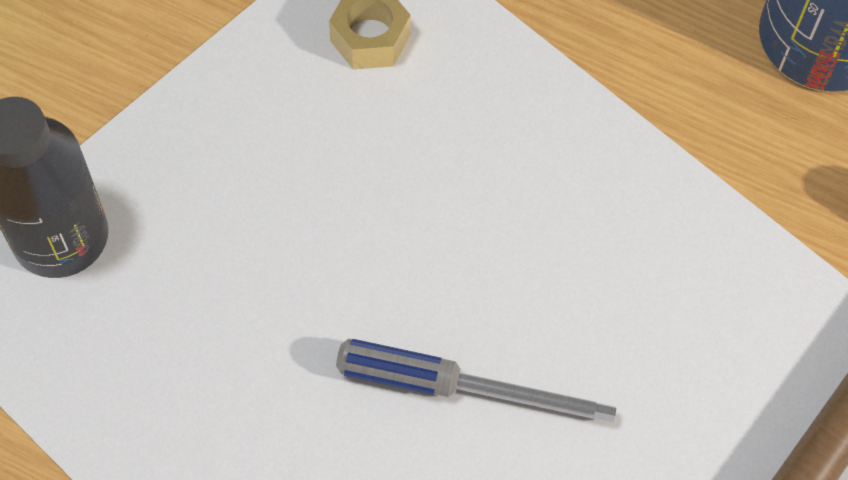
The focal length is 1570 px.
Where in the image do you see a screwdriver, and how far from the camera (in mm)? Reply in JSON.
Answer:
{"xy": [449, 378], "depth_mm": 760}

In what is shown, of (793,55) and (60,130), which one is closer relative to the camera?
(60,130)

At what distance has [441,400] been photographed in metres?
0.775

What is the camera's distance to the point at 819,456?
0.739m

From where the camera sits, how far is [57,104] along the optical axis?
2.772 ft

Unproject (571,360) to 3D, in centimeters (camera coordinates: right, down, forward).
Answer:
(7.4, 6.0, 78.5)

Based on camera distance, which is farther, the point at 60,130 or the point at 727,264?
the point at 727,264

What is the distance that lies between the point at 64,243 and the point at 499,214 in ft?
0.729

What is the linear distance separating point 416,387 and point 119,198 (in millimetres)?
190

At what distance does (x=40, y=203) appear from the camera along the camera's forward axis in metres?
0.730

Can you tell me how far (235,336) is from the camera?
0.788 meters

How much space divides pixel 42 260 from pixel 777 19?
40.2cm

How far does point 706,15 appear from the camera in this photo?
0.877 m

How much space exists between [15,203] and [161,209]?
0.104m

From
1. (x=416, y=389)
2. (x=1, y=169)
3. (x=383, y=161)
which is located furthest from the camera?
(x=383, y=161)

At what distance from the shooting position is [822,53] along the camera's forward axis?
2.695 feet

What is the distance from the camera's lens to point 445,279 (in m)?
0.803

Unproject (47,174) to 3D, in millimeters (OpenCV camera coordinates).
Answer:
(-174, -30, 724)
